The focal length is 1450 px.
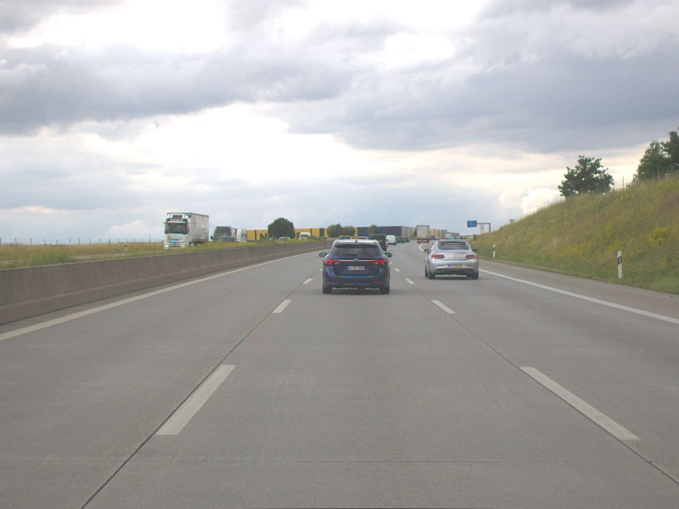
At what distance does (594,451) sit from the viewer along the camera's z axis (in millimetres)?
10249

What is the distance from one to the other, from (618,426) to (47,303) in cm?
1754

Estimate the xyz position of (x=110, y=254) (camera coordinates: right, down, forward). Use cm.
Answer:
(-574, 1, 3658)

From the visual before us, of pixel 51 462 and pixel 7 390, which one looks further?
pixel 7 390

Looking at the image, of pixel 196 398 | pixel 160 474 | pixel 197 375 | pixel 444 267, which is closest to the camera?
pixel 160 474

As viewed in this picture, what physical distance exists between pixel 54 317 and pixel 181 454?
16.5 m

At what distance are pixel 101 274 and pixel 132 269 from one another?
173 inches

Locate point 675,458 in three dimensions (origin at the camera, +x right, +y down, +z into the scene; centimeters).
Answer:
(230, 138, 992)

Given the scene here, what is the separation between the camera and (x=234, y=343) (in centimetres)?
2021

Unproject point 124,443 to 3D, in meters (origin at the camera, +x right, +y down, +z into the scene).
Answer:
(-1.55, 1.35, 10.51)

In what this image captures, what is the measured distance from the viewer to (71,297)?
97.1 feet

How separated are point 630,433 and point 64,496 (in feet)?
15.5

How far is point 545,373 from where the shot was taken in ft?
52.3

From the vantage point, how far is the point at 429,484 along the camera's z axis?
8.85 metres

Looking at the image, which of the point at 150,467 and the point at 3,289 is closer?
the point at 150,467

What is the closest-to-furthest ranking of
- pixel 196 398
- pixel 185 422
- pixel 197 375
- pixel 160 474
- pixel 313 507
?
pixel 313 507 → pixel 160 474 → pixel 185 422 → pixel 196 398 → pixel 197 375

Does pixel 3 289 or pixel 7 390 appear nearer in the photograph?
pixel 7 390

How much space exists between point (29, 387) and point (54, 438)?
3.74 metres

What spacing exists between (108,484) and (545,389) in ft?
21.6

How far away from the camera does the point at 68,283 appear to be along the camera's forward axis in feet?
97.6

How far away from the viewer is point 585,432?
1125 centimetres

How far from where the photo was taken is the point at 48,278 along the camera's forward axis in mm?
27905

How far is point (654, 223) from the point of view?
77.8m
